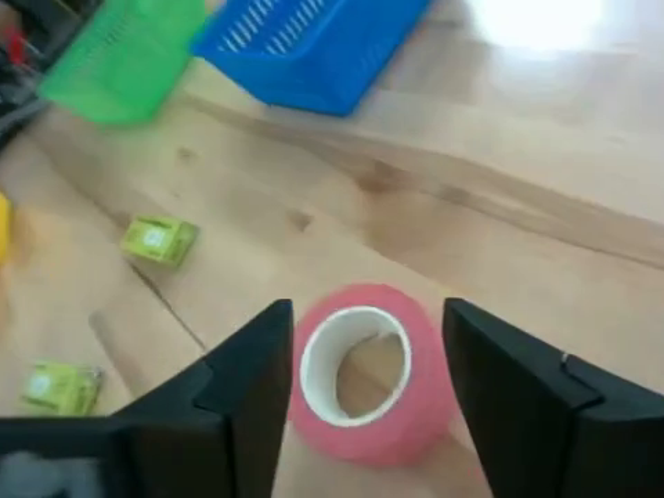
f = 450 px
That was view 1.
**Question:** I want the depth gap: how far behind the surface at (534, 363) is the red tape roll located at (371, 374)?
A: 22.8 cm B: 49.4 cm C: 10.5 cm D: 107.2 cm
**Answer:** C: 10.5 cm

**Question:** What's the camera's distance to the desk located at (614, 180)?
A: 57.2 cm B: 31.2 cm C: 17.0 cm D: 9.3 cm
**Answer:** C: 17.0 cm

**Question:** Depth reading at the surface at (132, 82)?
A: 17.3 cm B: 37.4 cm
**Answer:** B: 37.4 cm

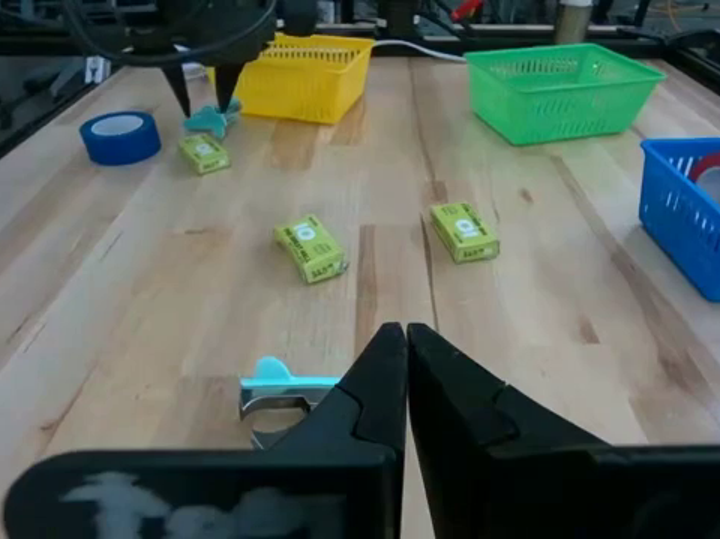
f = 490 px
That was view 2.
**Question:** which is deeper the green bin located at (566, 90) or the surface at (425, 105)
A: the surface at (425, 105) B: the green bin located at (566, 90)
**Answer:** A: the surface at (425, 105)

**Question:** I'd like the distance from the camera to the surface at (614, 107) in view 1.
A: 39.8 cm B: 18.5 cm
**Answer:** B: 18.5 cm

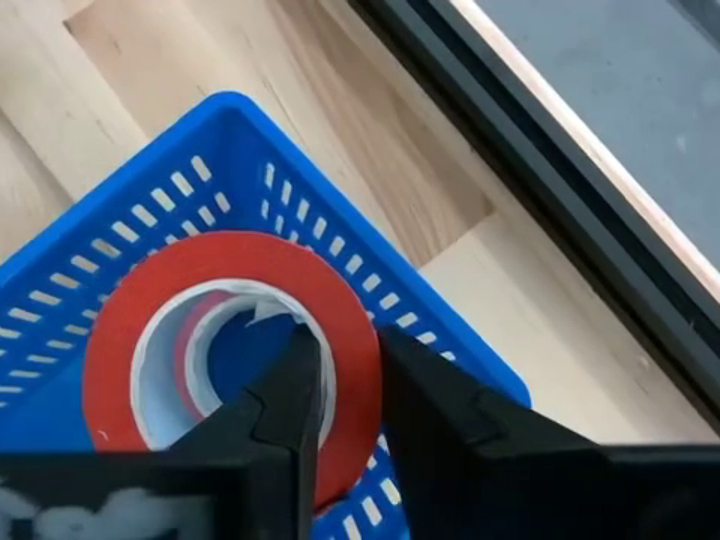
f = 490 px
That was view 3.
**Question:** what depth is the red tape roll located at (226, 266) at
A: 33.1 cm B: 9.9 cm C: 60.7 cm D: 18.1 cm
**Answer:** B: 9.9 cm

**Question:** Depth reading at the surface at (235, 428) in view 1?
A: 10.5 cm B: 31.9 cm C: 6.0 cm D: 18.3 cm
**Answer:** C: 6.0 cm

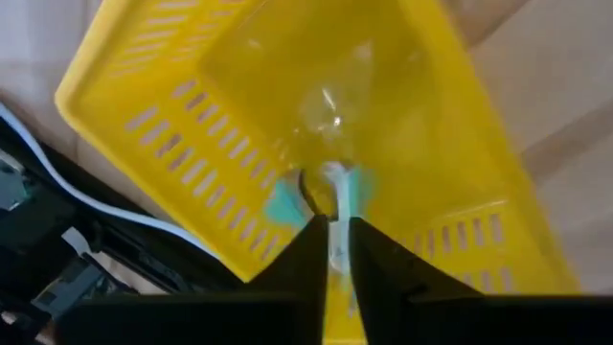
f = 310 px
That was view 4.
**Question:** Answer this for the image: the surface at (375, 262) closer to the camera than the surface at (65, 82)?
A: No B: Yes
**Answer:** B: Yes

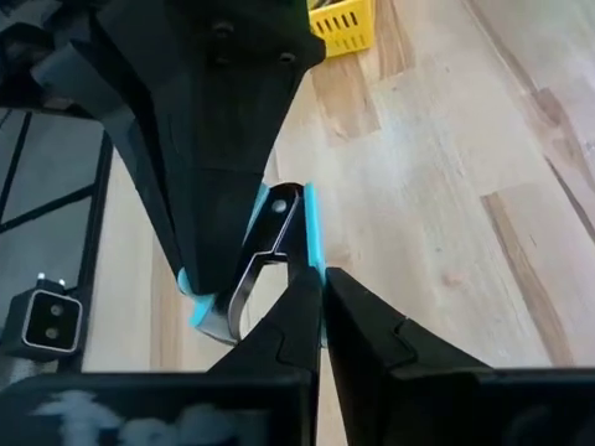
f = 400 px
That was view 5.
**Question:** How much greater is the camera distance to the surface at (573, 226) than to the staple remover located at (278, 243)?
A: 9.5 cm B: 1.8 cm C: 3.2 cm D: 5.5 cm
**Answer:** A: 9.5 cm

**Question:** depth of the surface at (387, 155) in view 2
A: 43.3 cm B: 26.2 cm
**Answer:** A: 43.3 cm

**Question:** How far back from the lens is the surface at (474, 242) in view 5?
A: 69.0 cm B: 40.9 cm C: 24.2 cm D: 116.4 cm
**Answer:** C: 24.2 cm

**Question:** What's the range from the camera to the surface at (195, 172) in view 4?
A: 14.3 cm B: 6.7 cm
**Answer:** A: 14.3 cm

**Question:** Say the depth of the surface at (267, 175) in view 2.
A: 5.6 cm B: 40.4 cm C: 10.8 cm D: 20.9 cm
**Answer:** B: 40.4 cm

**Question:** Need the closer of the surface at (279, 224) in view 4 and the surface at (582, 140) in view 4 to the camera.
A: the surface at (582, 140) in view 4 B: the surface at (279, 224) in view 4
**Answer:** A: the surface at (582, 140) in view 4

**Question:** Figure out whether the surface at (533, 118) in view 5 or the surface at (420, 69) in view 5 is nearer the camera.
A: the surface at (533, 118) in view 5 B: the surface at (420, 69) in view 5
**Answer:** A: the surface at (533, 118) in view 5

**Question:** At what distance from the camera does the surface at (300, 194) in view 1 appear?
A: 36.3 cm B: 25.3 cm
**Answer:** B: 25.3 cm

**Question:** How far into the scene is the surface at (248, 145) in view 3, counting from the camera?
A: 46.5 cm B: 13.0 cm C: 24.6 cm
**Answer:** B: 13.0 cm

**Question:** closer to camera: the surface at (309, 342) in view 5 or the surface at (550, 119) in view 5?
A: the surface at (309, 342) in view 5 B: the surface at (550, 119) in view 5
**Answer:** A: the surface at (309, 342) in view 5

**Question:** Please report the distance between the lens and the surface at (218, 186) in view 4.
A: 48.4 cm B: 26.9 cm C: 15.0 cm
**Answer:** C: 15.0 cm

